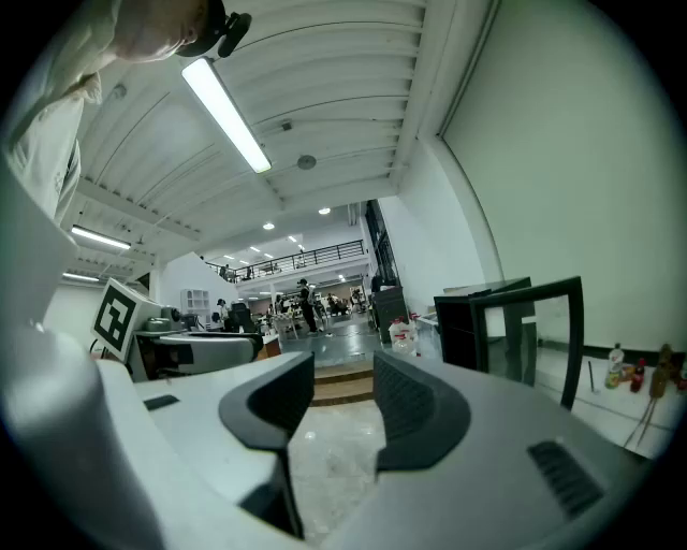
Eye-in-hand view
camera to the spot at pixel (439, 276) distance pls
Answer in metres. About 1.81 meters
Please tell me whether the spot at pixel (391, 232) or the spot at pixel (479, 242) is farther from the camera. The spot at pixel (391, 232)
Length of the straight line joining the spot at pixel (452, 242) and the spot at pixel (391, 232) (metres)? About 2.04 meters
